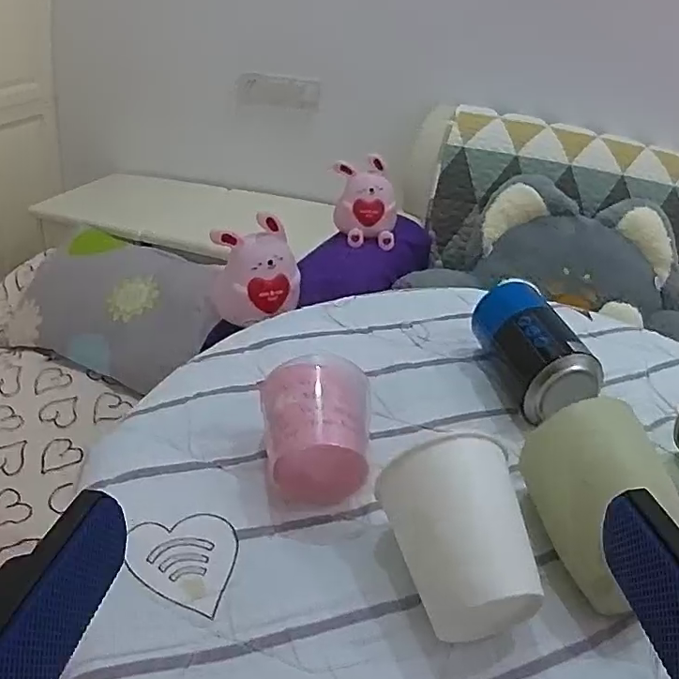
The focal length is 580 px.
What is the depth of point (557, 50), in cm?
109.8
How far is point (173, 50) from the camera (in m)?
1.464
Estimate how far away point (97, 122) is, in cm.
168.6
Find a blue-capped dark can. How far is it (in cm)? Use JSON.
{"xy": [542, 359], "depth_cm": 37.7}
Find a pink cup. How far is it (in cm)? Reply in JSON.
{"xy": [313, 398], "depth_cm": 31.9}
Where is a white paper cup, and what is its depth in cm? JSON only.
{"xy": [448, 499], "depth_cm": 25.6}
